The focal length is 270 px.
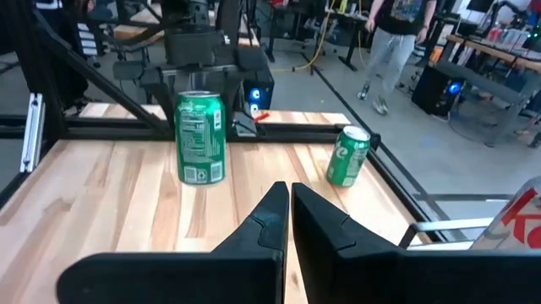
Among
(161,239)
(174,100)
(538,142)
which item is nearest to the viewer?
(174,100)

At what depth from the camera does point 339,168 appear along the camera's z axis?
564 mm

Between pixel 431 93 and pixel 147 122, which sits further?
pixel 431 93

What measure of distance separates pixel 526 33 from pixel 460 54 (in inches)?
27.20

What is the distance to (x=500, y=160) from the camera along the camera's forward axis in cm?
247.1

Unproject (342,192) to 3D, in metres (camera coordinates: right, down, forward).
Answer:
(0.154, 0.090, 0.576)

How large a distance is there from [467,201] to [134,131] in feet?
7.114

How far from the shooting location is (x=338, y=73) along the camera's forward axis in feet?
13.010

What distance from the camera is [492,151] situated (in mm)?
2595

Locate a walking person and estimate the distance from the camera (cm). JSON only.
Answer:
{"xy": [393, 42], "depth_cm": 274.0}

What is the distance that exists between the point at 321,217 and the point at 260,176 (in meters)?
0.512

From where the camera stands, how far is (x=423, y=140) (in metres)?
2.593

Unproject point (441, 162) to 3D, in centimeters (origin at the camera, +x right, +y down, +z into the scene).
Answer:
(146.2, 11.4, 231.0)

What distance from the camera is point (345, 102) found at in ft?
10.142

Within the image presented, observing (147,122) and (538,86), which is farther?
(538,86)

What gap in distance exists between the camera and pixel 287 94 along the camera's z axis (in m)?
3.074

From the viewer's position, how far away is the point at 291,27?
13.911 ft

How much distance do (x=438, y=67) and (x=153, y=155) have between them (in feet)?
11.140
